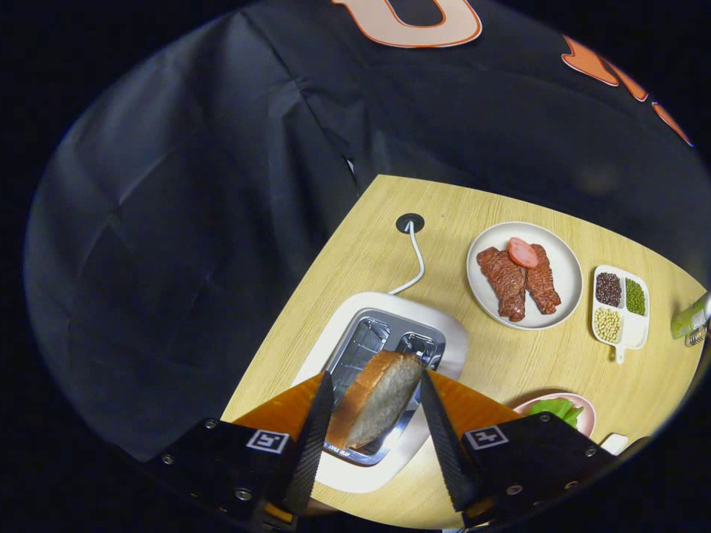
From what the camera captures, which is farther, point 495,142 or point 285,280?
point 285,280

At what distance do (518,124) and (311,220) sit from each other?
0.690 m

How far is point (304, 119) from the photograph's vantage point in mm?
570

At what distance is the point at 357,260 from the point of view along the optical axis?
1.475 feet

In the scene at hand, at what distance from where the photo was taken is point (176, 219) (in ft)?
1.626

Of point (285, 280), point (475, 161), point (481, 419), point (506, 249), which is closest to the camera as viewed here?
point (481, 419)

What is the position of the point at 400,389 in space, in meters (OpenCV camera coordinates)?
(0.028, 0.094, 0.141)

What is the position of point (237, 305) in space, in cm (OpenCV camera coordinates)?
(-38.5, 13.9, 71.5)

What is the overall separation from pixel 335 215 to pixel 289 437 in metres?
0.835

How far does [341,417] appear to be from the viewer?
11.8 cm

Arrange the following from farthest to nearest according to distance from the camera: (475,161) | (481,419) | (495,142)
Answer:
(475,161), (495,142), (481,419)

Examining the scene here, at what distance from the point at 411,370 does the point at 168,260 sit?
2.160ft

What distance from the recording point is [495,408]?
7.7 centimetres

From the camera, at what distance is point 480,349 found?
0.291 meters

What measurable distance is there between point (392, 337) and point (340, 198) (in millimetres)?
718

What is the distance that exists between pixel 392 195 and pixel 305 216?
0.354 metres

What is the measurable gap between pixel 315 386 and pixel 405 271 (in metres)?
0.309

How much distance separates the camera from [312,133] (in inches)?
24.16

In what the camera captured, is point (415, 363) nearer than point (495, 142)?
Yes

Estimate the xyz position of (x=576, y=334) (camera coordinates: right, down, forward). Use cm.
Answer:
(33.2, 11.6, 23.8)

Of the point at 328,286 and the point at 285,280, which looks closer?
the point at 328,286

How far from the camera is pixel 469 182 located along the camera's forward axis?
589 mm

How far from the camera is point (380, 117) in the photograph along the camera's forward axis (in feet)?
1.907
